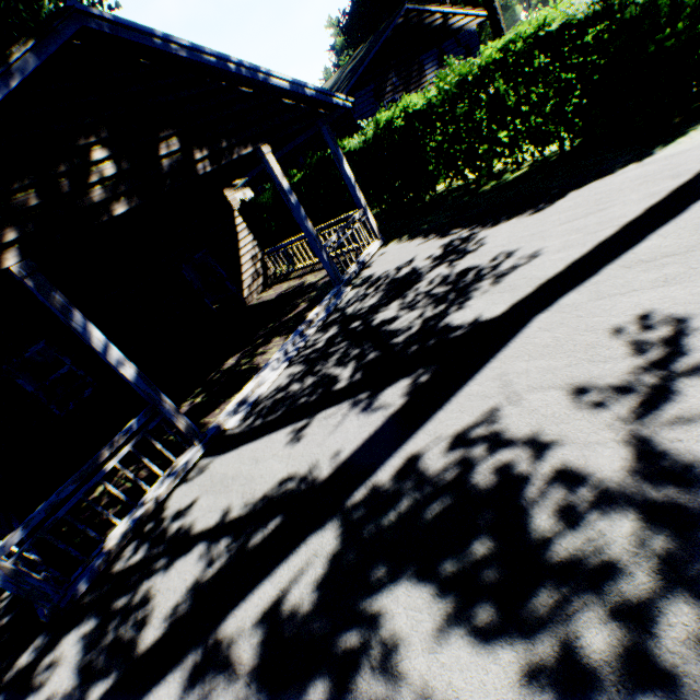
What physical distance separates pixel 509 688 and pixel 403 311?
516cm

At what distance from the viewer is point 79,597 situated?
14.9ft

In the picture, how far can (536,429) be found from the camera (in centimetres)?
324

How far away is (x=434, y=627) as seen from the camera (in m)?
2.43

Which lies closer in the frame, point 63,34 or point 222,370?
point 63,34

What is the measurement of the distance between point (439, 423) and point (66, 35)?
6679 mm

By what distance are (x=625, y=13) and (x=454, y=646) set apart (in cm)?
952

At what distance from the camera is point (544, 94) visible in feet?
25.1

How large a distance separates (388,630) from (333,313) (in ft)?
20.6

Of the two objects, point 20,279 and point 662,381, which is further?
point 20,279

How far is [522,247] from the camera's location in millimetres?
6117

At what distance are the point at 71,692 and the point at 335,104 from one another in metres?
10.9

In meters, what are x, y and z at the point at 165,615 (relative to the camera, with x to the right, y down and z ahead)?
(-1.91, 2.76, 3.64)

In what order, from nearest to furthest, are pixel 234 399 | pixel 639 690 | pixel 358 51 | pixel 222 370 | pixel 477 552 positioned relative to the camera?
pixel 639 690 → pixel 477 552 → pixel 234 399 → pixel 222 370 → pixel 358 51

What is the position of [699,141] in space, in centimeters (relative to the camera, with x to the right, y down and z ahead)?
(599, -357, 600)

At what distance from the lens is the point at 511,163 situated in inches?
350

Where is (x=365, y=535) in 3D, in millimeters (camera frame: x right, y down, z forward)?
(147, 1714, 3236)

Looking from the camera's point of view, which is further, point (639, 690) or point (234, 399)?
point (234, 399)

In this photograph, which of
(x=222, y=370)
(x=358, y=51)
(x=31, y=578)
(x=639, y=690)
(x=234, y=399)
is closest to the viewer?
(x=639, y=690)

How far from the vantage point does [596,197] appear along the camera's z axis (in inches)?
246

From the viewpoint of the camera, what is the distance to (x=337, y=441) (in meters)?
4.47

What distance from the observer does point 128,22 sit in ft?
16.3

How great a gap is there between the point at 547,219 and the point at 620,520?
5.76 meters
